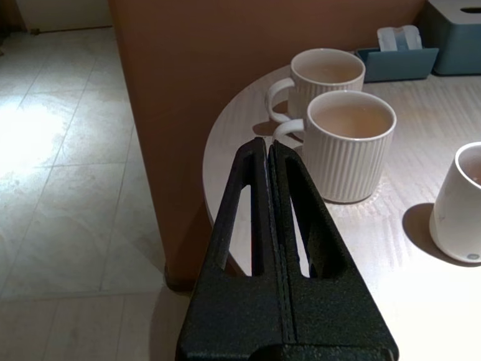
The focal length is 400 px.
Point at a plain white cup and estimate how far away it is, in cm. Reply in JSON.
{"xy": [328, 70], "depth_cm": 54.4}
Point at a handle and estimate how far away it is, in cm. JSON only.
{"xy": [287, 82], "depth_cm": 50.3}
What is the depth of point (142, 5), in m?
0.659
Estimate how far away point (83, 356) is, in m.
1.030
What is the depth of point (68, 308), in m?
1.124
